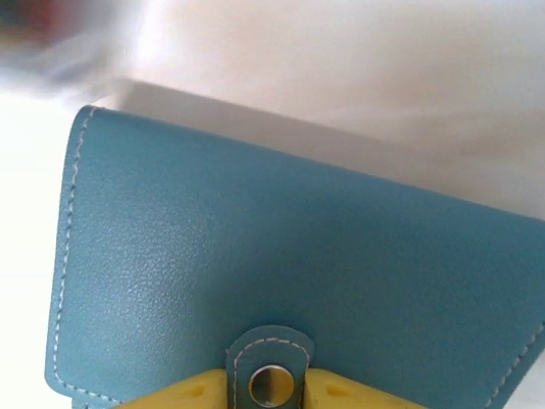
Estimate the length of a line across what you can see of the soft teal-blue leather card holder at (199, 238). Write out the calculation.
Physical size ≈ 10.5 cm
Edge pixels: (56, 253), (530, 365)
Apparent size = sqrt((530 - 56)^2 + (365 - 253)^2) = 487 px
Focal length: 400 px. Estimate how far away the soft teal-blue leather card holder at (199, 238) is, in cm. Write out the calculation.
Distance from the camera = focal length * physical size / apparent size = 400 * 10.5 / 487 = 8.6 cm
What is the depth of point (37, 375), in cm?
11.6
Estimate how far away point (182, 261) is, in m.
0.085
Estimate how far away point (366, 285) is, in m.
0.082
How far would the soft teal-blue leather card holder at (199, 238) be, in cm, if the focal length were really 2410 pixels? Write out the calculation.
Distance from the camera = focal length * physical size / apparent size = 2410 * 10.5 / 487 = 52.0 cm
